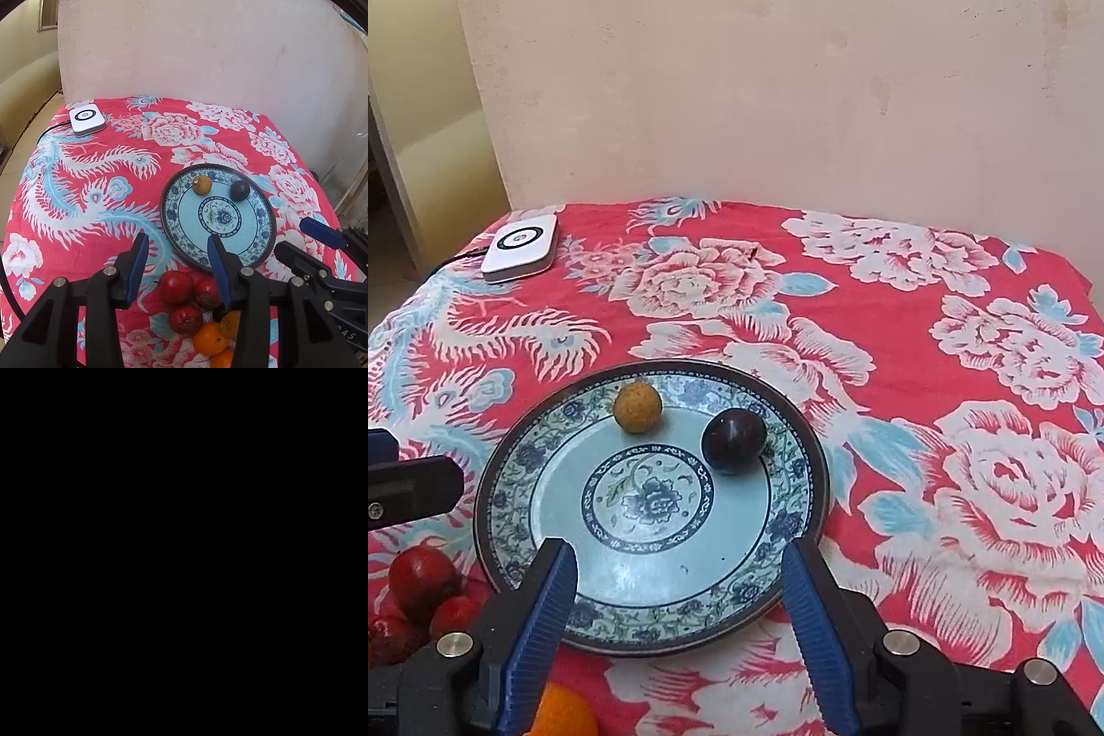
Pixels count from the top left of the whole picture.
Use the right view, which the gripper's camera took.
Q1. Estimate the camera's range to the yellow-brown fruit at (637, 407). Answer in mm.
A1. From where the picture was taken, the yellow-brown fruit at (637, 407) is about 222 millimeters away.

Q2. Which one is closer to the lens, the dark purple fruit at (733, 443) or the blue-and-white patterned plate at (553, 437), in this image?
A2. The nearer to the camera, of the dark purple fruit at (733, 443) and the blue-and-white patterned plate at (553, 437), is the dark purple fruit.

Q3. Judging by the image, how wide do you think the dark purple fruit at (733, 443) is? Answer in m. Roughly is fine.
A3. The physical width of the dark purple fruit at (733, 443) comes out to 0.03 meters.

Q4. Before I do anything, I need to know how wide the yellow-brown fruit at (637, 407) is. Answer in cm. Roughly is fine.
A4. Measured across, the yellow-brown fruit at (637, 407) comes to 2 centimeters.

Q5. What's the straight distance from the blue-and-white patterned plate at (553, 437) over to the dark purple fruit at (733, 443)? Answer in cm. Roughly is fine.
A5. The straight-line distance between the blue-and-white patterned plate at (553, 437) and the dark purple fruit at (733, 443) is 9 centimeters.

